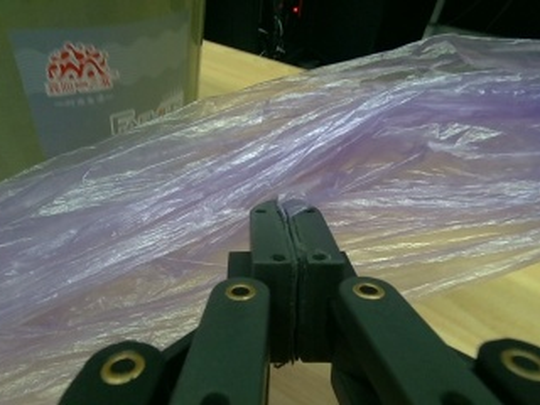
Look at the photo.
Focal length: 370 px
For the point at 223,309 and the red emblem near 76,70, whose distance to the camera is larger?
red emblem near 76,70

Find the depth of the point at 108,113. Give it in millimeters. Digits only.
203

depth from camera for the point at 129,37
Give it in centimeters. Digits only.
18.7

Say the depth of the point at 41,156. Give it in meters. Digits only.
0.202

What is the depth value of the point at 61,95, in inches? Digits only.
7.3

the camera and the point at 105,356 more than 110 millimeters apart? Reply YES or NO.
NO

